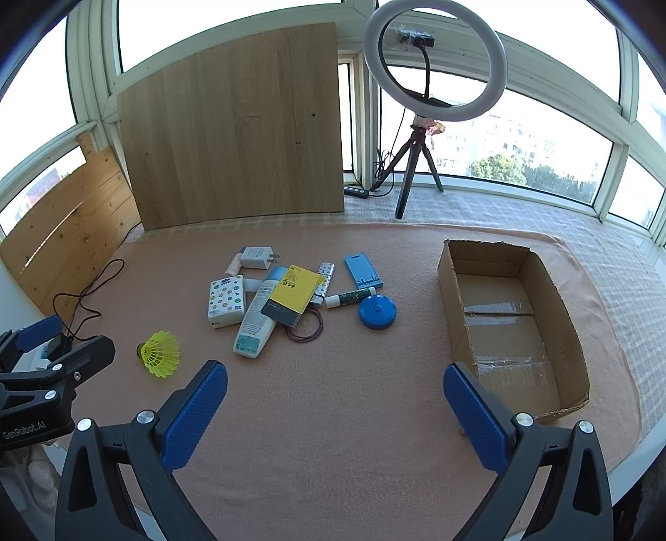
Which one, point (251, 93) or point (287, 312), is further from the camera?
point (251, 93)

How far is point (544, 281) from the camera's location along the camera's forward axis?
0.952 feet

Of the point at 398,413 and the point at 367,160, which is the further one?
the point at 367,160

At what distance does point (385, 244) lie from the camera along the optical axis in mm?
437

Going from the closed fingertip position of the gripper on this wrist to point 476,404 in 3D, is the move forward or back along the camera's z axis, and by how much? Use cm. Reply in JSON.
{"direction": "back", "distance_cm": 5.5}

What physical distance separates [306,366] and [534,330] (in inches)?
12.93

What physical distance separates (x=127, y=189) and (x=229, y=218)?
0.401 m

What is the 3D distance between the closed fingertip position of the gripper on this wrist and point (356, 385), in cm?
16.6

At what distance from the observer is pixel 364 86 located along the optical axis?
1.302 feet

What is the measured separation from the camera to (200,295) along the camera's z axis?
0.385 metres

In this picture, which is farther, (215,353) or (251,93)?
(251,93)

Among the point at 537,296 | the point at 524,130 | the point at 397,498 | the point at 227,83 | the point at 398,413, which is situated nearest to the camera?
the point at 397,498

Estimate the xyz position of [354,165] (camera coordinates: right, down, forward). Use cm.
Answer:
(5.0, -30.2, 57.6)

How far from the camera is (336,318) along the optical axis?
34.1cm

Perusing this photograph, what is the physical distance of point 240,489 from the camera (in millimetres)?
196

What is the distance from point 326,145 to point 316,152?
0.024 metres

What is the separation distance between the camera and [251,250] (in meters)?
0.416

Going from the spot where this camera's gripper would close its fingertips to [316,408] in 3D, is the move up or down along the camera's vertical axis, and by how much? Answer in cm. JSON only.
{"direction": "down", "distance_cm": 9.5}

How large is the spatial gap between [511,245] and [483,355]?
180mm

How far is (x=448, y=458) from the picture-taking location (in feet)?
0.678

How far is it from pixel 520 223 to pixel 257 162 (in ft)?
2.000

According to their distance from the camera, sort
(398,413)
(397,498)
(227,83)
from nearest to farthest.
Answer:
(397,498) < (398,413) < (227,83)

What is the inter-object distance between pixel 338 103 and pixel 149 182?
18.99 inches

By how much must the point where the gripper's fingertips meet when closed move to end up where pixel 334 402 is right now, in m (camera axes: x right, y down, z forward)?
(-0.001, 0.088, 0.135)

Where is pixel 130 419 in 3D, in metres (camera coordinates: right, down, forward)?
(-0.282, 0.180, 0.237)

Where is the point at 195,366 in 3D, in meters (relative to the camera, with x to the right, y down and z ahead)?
(-0.186, 0.104, 0.299)

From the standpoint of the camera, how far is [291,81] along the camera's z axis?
0.357 m
